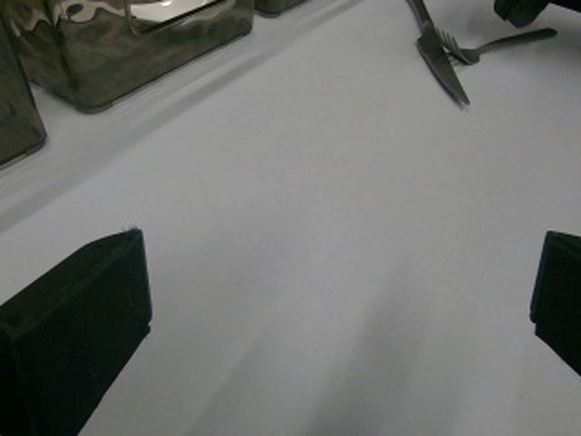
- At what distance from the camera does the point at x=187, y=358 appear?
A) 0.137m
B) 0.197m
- A
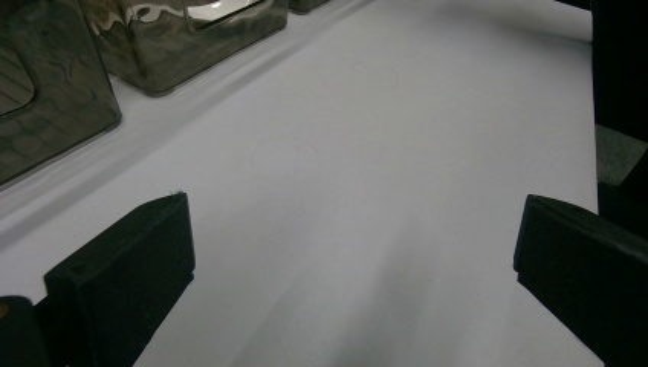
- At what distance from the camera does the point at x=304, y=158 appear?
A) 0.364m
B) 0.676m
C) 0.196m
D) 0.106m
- C
